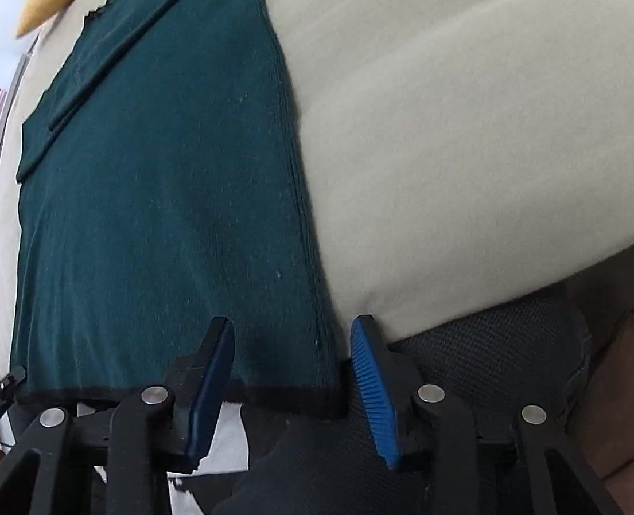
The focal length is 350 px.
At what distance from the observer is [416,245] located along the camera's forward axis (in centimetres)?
12.6

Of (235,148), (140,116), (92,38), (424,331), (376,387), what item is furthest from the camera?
(92,38)

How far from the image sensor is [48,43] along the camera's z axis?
0.616 metres

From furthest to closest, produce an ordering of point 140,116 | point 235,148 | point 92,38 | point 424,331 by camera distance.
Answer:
point 92,38, point 140,116, point 235,148, point 424,331

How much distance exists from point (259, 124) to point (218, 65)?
0.065 m

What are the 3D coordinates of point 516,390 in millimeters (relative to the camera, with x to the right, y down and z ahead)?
(65, 43, 96)

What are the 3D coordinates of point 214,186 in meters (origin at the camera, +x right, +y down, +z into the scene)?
(-0.054, -0.038, 0.180)

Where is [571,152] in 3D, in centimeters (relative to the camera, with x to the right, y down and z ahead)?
(9.2, -3.6, 10.0)

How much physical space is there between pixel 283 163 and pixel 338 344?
0.277 ft

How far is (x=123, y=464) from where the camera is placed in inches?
2.08

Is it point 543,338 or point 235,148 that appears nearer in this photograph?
point 543,338

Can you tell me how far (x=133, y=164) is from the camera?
0.219 m

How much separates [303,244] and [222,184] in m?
0.063

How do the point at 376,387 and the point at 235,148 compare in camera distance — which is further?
the point at 235,148

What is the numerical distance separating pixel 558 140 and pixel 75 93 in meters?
0.452

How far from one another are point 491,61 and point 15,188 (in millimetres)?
693

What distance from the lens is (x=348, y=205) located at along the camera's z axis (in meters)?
0.143

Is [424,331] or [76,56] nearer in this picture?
[424,331]

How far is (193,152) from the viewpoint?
19.4 cm

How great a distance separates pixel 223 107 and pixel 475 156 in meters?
0.141

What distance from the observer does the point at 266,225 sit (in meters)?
0.154

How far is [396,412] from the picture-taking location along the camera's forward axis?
75 mm

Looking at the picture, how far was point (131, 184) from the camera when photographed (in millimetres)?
216
